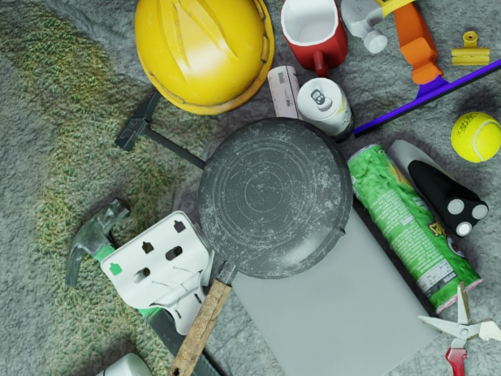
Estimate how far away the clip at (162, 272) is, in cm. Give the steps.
Edge pixels: (126, 242), (185, 335)
Actual size across the view ~ 14.3 cm
Apparent size = sqrt((185 - 126)**2 + (335 - 242)**2) = 110 px
Focal length ~ 750 px
Depth = focal length * actual size / apparent size = 750 * 14.3 / 110 = 97.5 cm
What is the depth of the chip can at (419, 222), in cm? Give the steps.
Edge pixels: (351, 156), (455, 301)
Actual size across the view ~ 22.9 cm
Apparent size = sqrt((455 - 351)**2 + (301 - 156)**2) = 178 px
Depth = focal length * actual size / apparent size = 750 * 22.9 / 178 = 96.5 cm
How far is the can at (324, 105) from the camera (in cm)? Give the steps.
Edge pixels: (298, 92), (352, 129)
Actual size across the view ~ 8.8 cm
Apparent size = sqrt((352 - 298)**2 + (129 - 92)**2) = 65 px
Depth = focal length * actual size / apparent size = 750 * 8.8 / 65 = 101.5 cm
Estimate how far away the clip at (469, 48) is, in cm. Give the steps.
Edge pixels: (451, 49), (490, 49)
Actual size across the view ~ 5.4 cm
Apparent size = 490 - 451 = 39 px
Depth = focal length * actual size / apparent size = 750 * 5.4 / 39 = 103.8 cm
